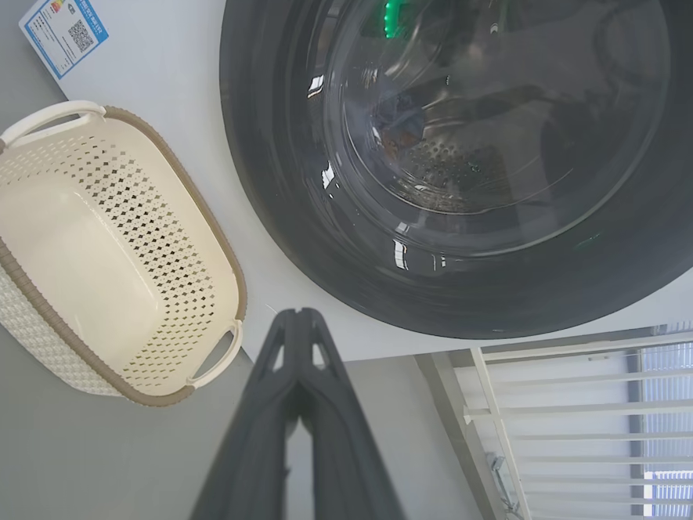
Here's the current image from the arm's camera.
distance camera to the surface at (x=636, y=145) ... 34.9 cm.
dist the surface at (x=535, y=464) to the surface at (x=29, y=44) ... 199.2 cm.
distant one of the surface at (x=674, y=157), the surface at (x=18, y=51) ... The surface at (x=18, y=51).
sensor-to-surface at (x=398, y=62) distance ... 37.9 cm.
closer: the surface at (x=481, y=314) or the surface at (x=535, y=464) ... The surface at (x=481, y=314).
the surface at (x=18, y=51) to the surface at (x=674, y=157) straight line ... 69.8 cm.
the surface at (x=29, y=44) depth estimate ... 42.0 cm.
direct distance the surface at (x=481, y=314)–the surface at (x=636, y=145) ... 21.2 cm.
